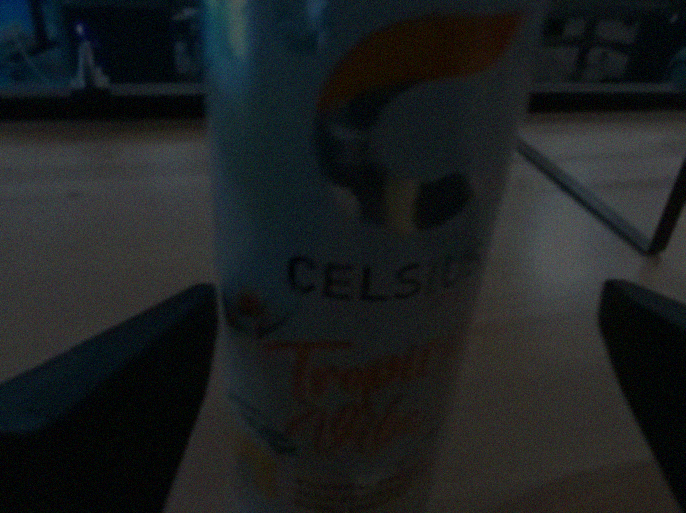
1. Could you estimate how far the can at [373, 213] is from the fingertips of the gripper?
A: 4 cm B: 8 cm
A
